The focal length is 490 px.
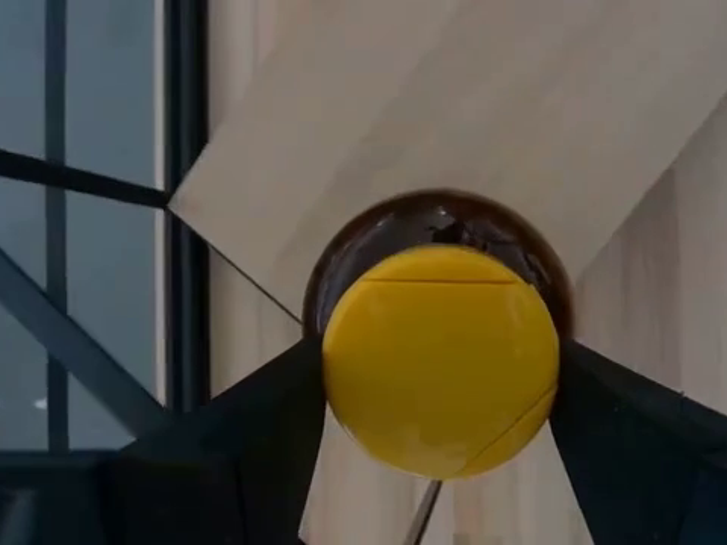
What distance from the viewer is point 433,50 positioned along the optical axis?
0.770 ft

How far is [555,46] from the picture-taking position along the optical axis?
0.716ft

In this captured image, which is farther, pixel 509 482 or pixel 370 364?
pixel 509 482

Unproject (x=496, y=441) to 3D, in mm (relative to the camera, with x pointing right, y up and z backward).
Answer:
(25, -32, -91)

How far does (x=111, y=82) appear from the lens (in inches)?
16.10

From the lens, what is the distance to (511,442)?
0.091 m

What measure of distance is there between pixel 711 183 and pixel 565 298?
19.0 cm

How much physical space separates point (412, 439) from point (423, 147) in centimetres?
17.0

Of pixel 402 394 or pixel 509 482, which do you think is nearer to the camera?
pixel 402 394

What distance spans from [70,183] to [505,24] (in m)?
0.206

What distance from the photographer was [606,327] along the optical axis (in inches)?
9.85

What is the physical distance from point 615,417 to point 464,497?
222 millimetres

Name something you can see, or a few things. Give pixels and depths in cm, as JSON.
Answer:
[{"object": "shelf", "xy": [517, 105], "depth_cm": 22.3}, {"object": "yellow cap", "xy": [438, 361], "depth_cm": 9.0}]

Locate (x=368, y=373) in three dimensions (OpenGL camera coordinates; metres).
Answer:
(0.001, -0.019, -0.092)

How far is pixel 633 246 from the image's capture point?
9.73 inches

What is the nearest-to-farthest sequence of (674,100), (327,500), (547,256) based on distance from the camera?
(547,256), (674,100), (327,500)

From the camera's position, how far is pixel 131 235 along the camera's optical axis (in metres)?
0.357

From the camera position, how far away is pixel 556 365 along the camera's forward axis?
0.298 feet
